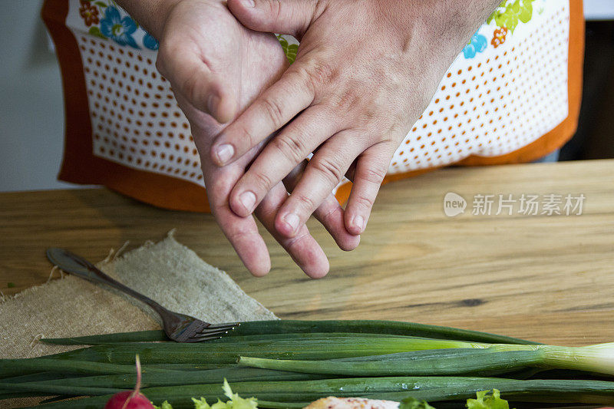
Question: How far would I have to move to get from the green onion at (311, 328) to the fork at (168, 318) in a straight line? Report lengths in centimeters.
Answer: Measured point to point, the green onion at (311, 328) and the fork at (168, 318) are 12.3 centimeters apart.

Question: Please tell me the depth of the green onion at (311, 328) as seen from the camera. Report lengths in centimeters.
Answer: From the viewpoint of this photo, the green onion at (311, 328) is 63.7 centimeters away.

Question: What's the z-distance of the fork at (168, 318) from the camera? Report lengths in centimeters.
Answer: The z-distance from the camera to the fork at (168, 318) is 66.9 centimeters.

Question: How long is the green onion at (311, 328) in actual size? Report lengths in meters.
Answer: Based on the photo, the length of the green onion at (311, 328) is estimated at 0.391 meters.

